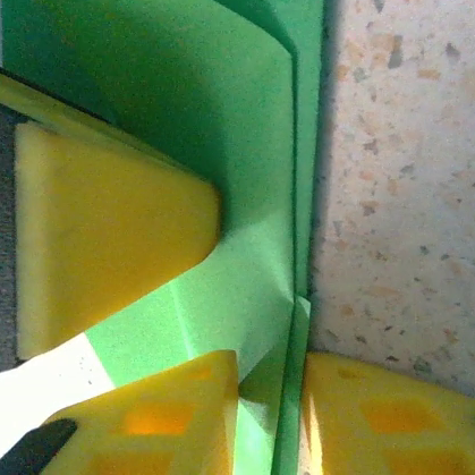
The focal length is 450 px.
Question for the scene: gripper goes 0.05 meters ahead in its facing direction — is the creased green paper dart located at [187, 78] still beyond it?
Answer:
no
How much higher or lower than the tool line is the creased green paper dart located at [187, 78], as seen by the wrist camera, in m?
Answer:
0.056 meters up
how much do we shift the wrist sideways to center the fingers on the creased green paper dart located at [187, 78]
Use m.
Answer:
0.017 meters to the left
